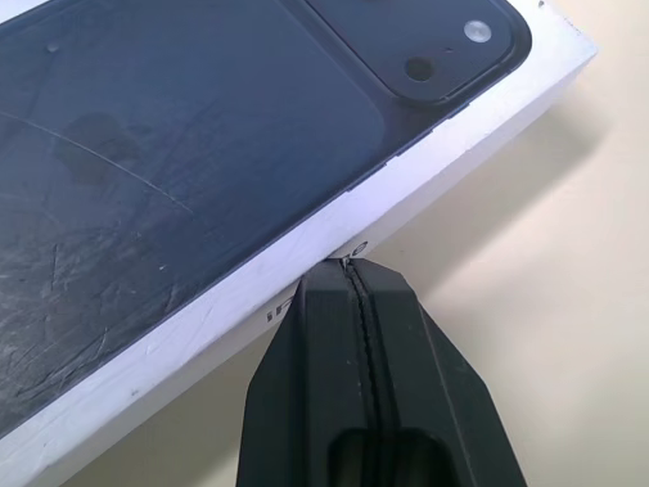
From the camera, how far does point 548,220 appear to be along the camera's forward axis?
0.150 metres

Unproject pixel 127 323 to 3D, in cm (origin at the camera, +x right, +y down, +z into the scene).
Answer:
(-3.5, 1.4, 8.7)

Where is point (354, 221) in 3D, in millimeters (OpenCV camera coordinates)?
(6, -4, 98)

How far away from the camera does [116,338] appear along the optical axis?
86 millimetres

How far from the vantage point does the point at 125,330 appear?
3.42 inches

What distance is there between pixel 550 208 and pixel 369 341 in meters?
0.105

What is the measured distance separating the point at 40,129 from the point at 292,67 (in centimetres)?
5.4

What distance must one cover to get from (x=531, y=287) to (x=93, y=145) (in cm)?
11.6

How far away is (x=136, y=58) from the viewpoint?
10.6 cm

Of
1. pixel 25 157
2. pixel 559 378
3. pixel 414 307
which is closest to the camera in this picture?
pixel 414 307

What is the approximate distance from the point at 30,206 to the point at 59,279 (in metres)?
0.016

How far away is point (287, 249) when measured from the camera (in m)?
0.095

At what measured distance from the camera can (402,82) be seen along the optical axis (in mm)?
111

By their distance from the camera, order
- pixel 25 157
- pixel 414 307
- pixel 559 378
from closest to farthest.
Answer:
pixel 414 307 → pixel 25 157 → pixel 559 378

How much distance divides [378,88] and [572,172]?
0.080 meters

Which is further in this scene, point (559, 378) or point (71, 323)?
point (559, 378)

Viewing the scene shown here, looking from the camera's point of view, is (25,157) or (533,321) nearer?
(25,157)

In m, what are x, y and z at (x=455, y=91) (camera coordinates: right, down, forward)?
(0.028, -0.033, 0.111)

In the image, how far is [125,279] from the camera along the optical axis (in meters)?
0.090

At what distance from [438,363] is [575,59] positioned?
0.088 m

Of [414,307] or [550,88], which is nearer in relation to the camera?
[414,307]

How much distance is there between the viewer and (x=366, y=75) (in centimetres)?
11.1

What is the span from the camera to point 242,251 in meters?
0.094
